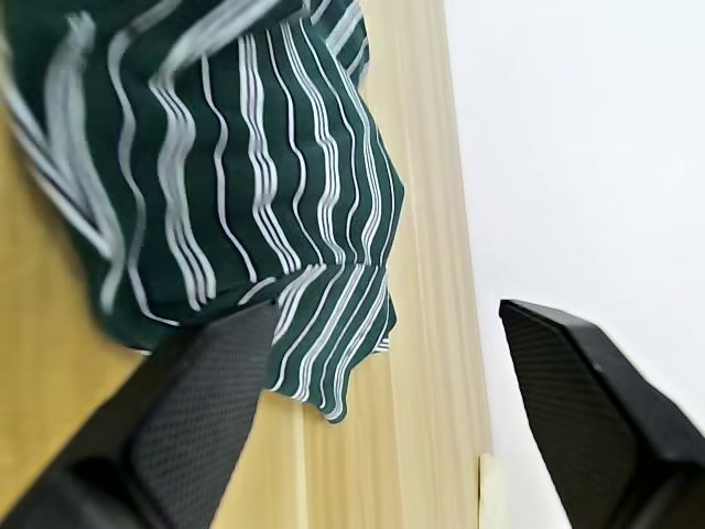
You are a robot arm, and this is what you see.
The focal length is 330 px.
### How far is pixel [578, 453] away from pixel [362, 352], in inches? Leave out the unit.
7.6

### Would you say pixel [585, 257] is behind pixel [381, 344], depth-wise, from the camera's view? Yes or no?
Yes.

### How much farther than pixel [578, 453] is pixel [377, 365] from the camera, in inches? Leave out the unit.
8.5

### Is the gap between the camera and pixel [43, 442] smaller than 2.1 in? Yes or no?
No.

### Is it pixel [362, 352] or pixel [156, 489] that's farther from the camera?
pixel [362, 352]

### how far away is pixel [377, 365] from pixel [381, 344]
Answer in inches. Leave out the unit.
0.7

